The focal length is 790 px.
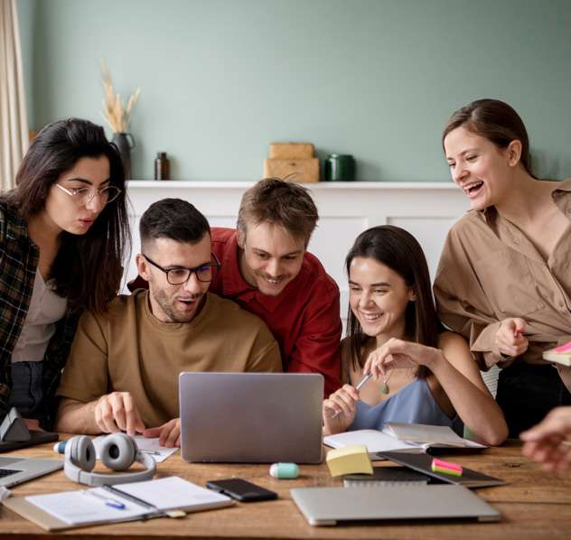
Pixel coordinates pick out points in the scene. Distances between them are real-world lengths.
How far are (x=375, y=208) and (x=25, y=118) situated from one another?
219 cm

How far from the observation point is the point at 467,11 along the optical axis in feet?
16.0

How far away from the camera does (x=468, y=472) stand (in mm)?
1630

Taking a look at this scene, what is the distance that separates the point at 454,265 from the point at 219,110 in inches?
115

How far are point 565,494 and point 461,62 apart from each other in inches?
150

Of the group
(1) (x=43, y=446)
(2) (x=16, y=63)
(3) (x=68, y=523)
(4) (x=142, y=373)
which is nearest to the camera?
(3) (x=68, y=523)

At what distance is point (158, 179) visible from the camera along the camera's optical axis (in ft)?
16.3

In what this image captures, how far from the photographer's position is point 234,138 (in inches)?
197

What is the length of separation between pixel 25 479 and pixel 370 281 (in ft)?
3.75

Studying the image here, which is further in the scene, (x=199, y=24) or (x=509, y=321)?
(x=199, y=24)

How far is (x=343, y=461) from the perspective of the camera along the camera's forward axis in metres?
1.60

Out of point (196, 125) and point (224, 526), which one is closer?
point (224, 526)

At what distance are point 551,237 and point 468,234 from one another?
246mm

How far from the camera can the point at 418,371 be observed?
2275 millimetres

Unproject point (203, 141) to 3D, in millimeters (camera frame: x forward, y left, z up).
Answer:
(5031, 522, 822)

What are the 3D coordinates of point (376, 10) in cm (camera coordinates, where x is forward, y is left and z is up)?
(490, -57, 162)

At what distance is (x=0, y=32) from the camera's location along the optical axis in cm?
460

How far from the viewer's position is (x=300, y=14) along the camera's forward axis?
4.93 metres

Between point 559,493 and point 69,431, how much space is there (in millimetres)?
1223

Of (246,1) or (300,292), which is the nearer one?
(300,292)

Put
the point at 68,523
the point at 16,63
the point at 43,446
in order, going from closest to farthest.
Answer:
the point at 68,523 < the point at 43,446 < the point at 16,63

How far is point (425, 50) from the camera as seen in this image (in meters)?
4.90

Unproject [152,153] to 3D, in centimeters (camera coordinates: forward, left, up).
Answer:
(505, 86, 75)
